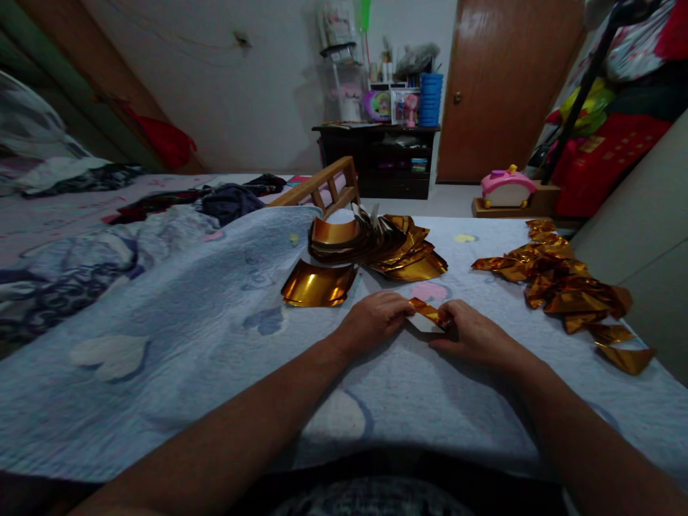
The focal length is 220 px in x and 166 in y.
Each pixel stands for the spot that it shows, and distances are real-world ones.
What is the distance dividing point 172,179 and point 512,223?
1.744m

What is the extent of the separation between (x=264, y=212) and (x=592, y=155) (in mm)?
1232

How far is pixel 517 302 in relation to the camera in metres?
0.332

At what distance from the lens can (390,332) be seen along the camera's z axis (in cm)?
31.3

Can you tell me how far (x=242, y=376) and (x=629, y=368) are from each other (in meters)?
0.522

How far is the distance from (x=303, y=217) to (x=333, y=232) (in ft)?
0.844

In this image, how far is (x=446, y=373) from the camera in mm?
275

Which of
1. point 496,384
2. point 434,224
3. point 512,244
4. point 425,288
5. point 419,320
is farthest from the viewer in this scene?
point 434,224

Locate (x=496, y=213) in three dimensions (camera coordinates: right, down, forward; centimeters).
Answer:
(78.0, -30.5, 98.2)

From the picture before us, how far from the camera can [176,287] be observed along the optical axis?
41.8cm

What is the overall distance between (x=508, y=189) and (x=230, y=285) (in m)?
1.215

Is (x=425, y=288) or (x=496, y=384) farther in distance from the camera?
(x=425, y=288)

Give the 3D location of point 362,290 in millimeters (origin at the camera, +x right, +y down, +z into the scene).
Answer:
(39, 83, 428)

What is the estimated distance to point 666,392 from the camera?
0.617ft

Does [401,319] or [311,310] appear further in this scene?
[311,310]

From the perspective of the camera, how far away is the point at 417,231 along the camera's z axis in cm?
50.2

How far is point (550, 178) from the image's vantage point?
2.813 ft

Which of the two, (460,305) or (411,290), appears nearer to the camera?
(460,305)

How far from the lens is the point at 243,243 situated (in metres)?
0.530

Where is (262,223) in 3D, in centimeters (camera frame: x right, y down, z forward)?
(-17.5, -10.7, 57.6)

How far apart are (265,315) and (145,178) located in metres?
1.642

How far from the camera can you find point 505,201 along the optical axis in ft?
3.153

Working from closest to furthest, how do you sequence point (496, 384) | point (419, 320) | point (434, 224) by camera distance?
point (496, 384)
point (419, 320)
point (434, 224)
